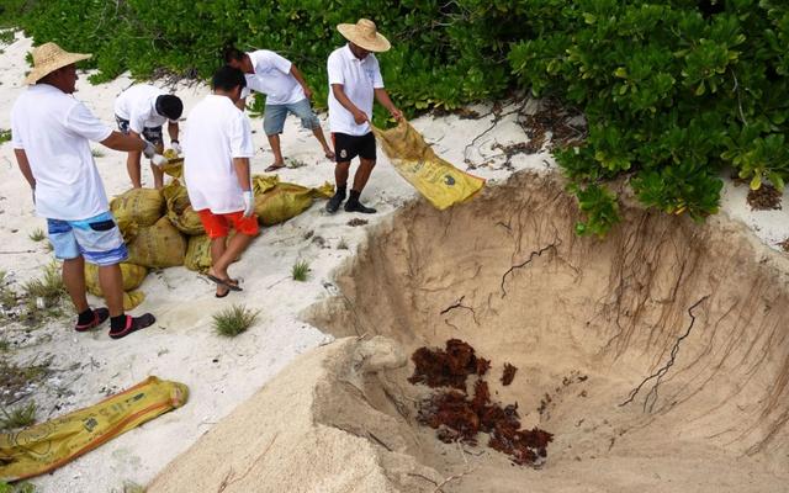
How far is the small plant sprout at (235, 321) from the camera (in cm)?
441.4
